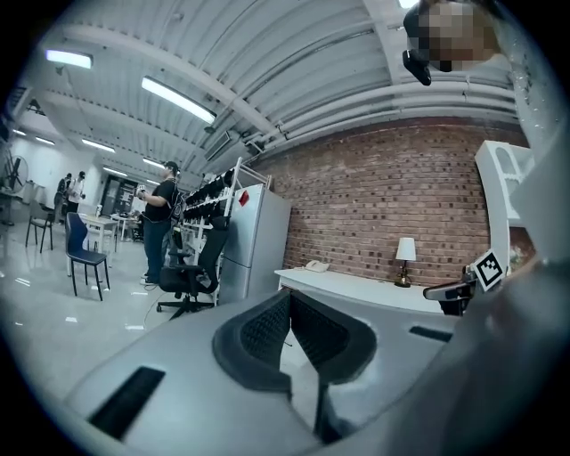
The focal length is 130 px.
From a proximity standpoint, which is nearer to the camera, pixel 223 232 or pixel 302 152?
pixel 223 232

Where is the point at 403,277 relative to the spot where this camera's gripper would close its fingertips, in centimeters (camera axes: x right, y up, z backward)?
(90.1, -35.1, -70.4)

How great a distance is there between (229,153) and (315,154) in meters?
1.796

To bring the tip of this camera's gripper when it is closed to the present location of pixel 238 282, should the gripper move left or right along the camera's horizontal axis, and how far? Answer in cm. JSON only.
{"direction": "left", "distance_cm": 48.9}

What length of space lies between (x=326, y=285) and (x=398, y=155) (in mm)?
1460

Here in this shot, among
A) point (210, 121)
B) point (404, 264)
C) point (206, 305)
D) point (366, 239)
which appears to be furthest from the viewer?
point (210, 121)

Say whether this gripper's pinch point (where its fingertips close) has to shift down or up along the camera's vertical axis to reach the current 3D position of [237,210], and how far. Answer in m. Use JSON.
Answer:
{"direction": "up", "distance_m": 0.227}

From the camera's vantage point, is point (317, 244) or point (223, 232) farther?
point (317, 244)

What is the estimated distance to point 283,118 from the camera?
1819 millimetres

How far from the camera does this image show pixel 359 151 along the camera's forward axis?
1.337 meters

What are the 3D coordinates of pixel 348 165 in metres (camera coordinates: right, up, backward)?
(0.722, 0.703, -1.399)

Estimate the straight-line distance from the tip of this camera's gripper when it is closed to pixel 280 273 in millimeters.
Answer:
917

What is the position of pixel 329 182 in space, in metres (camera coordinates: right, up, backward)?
(0.511, 0.523, -1.523)

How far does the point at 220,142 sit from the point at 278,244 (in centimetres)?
220.9

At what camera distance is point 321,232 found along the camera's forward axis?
4.803 feet

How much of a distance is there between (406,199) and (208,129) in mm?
2673

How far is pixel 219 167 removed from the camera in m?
3.090

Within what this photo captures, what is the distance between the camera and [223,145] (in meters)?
2.173

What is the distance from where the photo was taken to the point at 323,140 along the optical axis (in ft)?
5.505

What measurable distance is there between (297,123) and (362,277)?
193.7cm

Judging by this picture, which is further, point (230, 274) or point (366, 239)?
point (230, 274)

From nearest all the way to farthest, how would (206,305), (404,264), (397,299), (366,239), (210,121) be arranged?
(397,299) → (404,264) → (366,239) → (206,305) → (210,121)

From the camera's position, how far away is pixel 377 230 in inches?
43.88

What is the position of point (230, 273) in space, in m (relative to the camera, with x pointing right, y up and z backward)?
(-0.609, -0.524, -1.351)

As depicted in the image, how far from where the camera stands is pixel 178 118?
171.2cm

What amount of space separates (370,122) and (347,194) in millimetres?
1034

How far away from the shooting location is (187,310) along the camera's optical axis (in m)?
1.032
